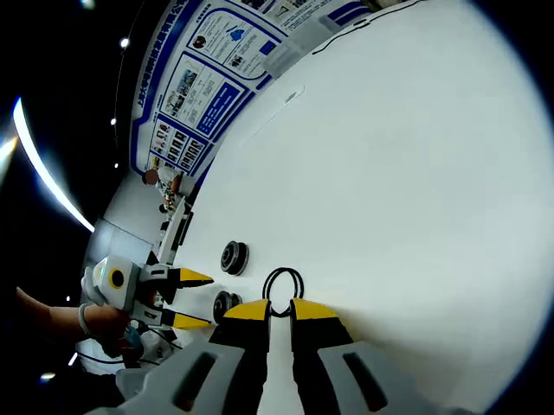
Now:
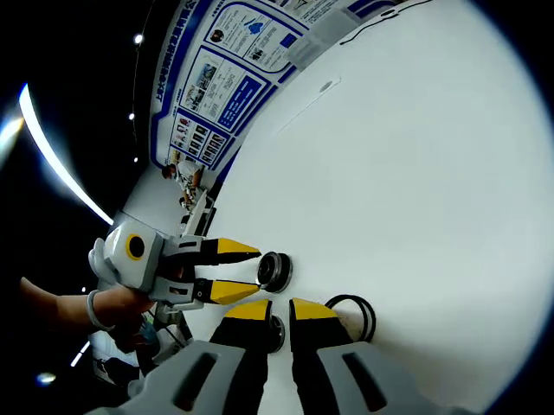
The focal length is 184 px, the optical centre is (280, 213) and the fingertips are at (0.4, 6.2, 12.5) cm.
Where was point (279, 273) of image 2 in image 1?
[237, 257]
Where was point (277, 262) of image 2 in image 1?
[235, 249]
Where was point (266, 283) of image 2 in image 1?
[226, 266]
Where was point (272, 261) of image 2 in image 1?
[231, 248]
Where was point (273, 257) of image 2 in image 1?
[233, 245]
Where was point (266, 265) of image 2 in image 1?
[227, 252]
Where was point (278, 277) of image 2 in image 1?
[236, 260]
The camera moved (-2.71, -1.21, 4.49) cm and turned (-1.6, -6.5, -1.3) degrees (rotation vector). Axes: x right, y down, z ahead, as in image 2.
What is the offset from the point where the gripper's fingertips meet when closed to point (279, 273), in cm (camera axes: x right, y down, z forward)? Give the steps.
In image 1: (237, 257)
Lens distortion: small
Corrected for the turn = (237, 257) rotated by (1.6, 6.5, 1.3) degrees = (258, 250)
Parallax in y = 250 − 273 = -23 px
Pixels from centre = 250 − 213 = 37 px
Depth = (focal length × move down − pixels from centre × move ahead) / parallax = (184 × (-1.21) − 37 × 4.49) / (-23) = (-222.64 − 166.13) / (-23) = -388.77 / (-23) = 16.9 cm
Right of the camera ≈ -0.1 cm
Down from the camera ≈ 5.7 cm
From the fingertips = (right, down, depth) − fingertips = (-0.1, 5.7, 16.9) − (0.4, 6.2, 12.5) = (-0.5, -0.5, 4.4) cm
If I closed now, would that point be between the fingertips? no
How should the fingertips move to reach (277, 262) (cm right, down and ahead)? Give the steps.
In image 1: (235, 249)
Lens distortion: too large to triangulate
Estimated depth ≈ 17.2 cm
Right of the camera = (x − centre x) × depth / focal length = (277 − 280) × 17.2 / 184 = -0.3 cm
Down from the camera = (y − centre y) × depth / focal length = (262 − 213) × 17.2 / 184 = 4.6 cm
From the fingertips = (right, down, depth) − fingertips = (-0.3, 4.6, 17.2) − (0.4, 6.2, 12.5) = (-0.7, -1.6, 4.7) cm
If I closed now, would that point be between the fingertips? no
